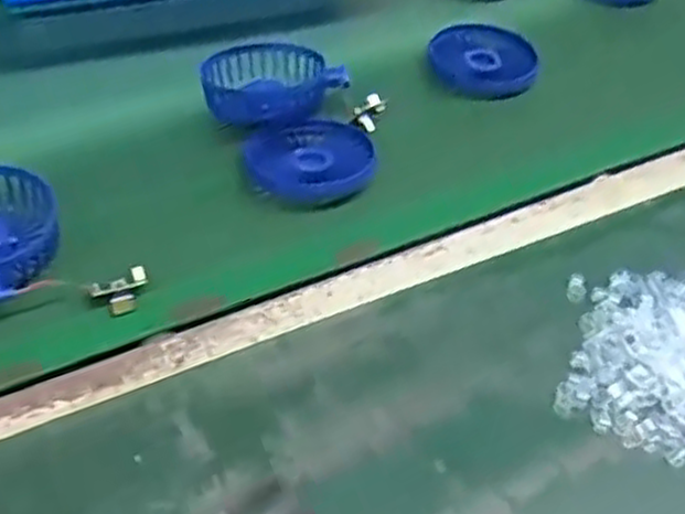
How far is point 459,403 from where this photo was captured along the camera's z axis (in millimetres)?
442

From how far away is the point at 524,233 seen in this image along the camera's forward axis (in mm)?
540

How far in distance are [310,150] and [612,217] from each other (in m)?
0.201

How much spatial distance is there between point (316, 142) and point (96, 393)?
0.236 metres

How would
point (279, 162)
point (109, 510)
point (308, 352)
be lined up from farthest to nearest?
point (279, 162)
point (308, 352)
point (109, 510)

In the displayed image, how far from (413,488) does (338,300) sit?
0.125 meters

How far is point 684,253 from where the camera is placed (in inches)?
20.99

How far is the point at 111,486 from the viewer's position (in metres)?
0.398

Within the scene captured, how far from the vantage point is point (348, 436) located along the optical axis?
16.59 inches

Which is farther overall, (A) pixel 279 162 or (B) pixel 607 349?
(A) pixel 279 162

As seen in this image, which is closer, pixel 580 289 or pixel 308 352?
pixel 308 352

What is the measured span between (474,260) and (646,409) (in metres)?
0.130

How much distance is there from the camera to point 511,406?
447mm

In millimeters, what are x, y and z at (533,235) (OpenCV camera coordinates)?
(118, -13, 540)

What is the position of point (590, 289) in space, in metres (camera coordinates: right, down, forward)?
(0.144, 0.019, 0.507)

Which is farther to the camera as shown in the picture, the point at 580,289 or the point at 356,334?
the point at 580,289

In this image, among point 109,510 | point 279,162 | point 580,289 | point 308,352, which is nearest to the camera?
point 109,510

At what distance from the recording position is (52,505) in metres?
0.388

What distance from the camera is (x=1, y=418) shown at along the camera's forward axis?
41.8cm

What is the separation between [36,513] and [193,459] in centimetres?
7.4

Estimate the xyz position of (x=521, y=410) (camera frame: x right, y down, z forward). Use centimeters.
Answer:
(9.1, 7.9, 44.6)

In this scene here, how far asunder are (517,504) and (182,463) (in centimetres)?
15.9

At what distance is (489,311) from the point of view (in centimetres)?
49.0
